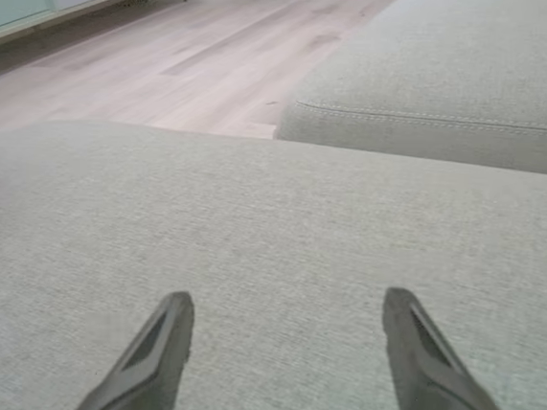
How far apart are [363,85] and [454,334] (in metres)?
0.391

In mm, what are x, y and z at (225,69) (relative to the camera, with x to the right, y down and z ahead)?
(-174, -489, 1804)

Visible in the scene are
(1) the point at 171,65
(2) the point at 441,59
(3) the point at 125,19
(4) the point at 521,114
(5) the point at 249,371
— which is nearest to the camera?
(5) the point at 249,371

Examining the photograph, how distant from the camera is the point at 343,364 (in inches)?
6.63

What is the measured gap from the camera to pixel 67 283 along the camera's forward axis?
0.770ft

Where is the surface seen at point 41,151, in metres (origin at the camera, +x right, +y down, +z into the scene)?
(-0.194, -0.044, 0.405)

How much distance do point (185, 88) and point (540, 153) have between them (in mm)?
1418

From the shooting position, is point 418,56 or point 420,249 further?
point 418,56

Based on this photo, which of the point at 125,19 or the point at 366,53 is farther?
the point at 125,19

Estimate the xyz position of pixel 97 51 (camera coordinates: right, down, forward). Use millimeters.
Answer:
(-801, -692, 2256)

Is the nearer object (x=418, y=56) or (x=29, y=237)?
(x=29, y=237)

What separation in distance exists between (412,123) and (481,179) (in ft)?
0.648

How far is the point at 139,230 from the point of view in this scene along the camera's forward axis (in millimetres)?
268

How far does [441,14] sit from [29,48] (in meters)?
2.370

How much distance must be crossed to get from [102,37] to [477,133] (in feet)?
7.889

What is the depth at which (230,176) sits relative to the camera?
1.057 feet

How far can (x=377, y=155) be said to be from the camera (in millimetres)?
347

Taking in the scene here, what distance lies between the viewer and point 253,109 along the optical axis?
4.764ft

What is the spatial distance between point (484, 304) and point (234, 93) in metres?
1.465

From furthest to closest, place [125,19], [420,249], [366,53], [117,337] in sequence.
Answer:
[125,19] → [366,53] → [420,249] → [117,337]

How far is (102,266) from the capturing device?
0.243 m

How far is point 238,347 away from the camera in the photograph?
0.183 m

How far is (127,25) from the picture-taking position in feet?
8.700
